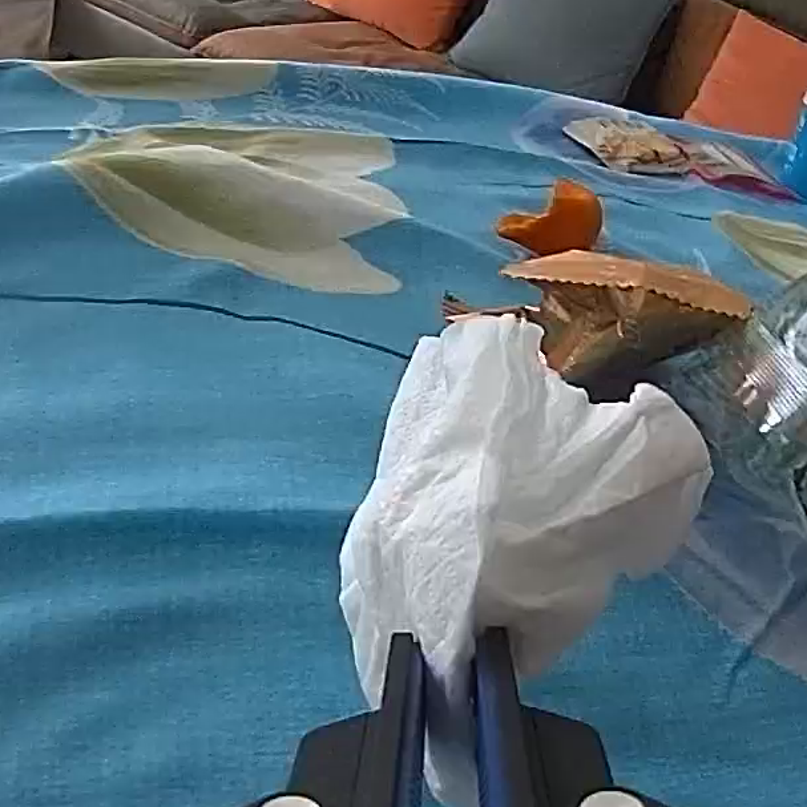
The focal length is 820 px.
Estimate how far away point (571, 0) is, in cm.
148.5
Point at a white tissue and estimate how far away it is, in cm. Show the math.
Pixel: (512, 492)
Endpoints: (377, 464), (589, 625)
Size in pixels = √((589 - 377)² + (625 - 464)²) = 266 px
Actual size ≈ 4.4 cm
Distance from the camera = focal length × actual size / size in pixels = 820 × 4.4 / 266 = 13.6 cm
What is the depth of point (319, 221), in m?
0.282
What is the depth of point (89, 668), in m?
0.140
